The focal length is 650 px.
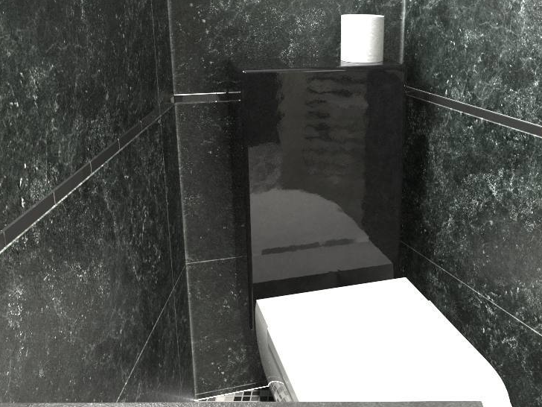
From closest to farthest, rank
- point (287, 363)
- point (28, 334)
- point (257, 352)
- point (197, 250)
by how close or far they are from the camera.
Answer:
point (28, 334) → point (287, 363) → point (197, 250) → point (257, 352)

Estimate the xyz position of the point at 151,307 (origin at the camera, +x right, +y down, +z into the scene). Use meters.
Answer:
(-0.31, 0.27, 1.77)

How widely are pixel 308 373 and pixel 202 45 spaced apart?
1.00 meters

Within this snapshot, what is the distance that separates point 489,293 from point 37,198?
1286mm

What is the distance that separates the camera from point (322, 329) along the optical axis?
1.73 meters

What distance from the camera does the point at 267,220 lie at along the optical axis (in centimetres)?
192

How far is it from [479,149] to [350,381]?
0.75 metres

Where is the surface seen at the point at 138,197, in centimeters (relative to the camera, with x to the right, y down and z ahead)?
(-32, -2, 164)

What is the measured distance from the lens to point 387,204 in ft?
6.54

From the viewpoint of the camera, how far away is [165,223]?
1.91 metres

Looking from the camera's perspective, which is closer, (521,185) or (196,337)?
(521,185)

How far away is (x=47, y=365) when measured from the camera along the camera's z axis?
1.15 m

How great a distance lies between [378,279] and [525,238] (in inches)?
21.5

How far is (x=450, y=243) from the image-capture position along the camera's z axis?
2003mm

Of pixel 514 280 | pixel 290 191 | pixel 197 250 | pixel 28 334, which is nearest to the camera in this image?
pixel 28 334

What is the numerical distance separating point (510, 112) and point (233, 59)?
0.82m

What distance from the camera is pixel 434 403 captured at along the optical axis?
2.01 feet

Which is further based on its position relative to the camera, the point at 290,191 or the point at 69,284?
the point at 290,191

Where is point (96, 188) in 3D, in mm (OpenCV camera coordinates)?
(-346, -32, 1361)

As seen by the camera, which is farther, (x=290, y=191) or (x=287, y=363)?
(x=290, y=191)

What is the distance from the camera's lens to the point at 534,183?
161cm

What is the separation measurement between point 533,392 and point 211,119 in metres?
1.23

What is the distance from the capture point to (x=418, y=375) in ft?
4.97
